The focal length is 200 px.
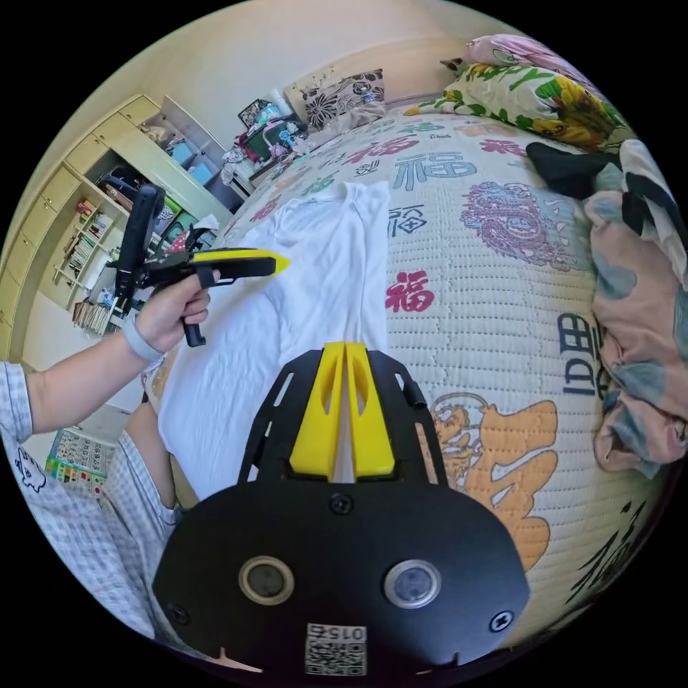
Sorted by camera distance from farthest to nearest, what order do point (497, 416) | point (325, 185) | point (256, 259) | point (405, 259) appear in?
point (325, 185) > point (256, 259) > point (405, 259) > point (497, 416)

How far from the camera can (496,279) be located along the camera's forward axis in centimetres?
12.4

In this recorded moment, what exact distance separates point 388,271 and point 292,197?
41.4 centimetres

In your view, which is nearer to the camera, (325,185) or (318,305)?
(318,305)

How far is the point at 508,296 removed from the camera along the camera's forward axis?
116mm

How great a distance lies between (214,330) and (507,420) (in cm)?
38.6

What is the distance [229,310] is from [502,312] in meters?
0.354

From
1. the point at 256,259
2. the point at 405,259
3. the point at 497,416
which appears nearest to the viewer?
the point at 497,416

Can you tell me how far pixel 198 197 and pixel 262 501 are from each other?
2.741 metres

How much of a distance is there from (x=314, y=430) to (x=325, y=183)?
1.547 feet

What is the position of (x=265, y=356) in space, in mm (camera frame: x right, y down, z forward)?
(-83, 9, 207)

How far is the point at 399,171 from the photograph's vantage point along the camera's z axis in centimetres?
24.6

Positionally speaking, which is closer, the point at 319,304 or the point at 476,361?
the point at 476,361

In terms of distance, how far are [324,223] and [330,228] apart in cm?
2.2

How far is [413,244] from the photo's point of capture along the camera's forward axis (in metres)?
0.174

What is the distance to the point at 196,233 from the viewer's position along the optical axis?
88.6cm

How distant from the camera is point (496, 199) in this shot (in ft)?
0.483

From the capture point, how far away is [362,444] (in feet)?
0.210

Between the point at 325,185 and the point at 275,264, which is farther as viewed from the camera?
the point at 325,185

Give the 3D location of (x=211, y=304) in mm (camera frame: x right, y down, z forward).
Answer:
(-281, -93, 372)

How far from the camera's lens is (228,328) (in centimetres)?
27.5

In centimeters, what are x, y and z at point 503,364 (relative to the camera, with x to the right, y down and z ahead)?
(10.3, 1.1, 10.5)

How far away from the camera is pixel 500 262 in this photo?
0.126m
